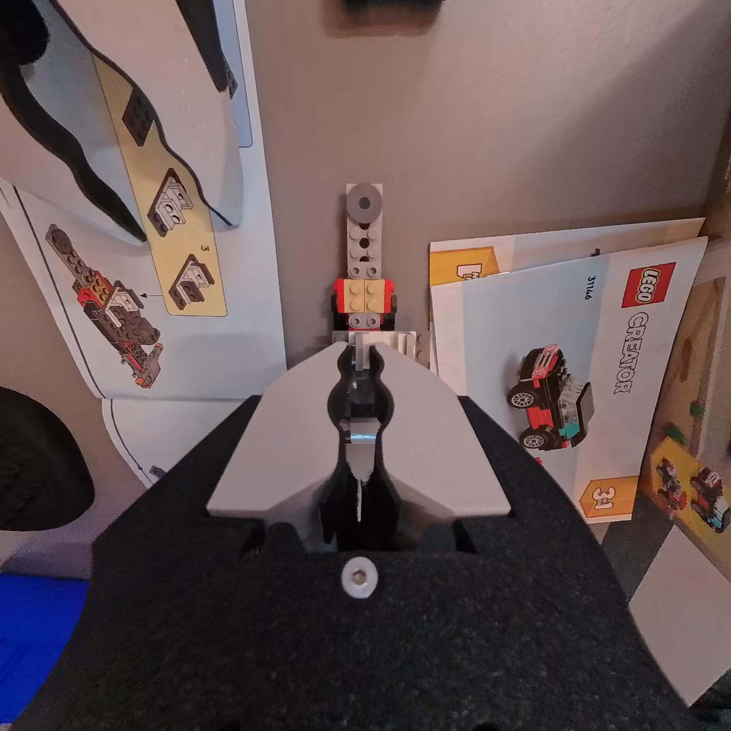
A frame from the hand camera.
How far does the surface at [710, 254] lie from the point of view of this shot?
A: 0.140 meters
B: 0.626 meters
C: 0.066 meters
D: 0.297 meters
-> A
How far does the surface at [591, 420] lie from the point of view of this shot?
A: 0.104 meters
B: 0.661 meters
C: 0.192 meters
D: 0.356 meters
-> C
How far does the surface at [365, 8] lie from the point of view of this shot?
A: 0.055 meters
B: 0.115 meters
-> B
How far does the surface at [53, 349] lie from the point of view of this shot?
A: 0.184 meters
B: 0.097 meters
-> A
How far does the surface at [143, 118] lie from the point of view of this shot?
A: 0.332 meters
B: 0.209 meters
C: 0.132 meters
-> C
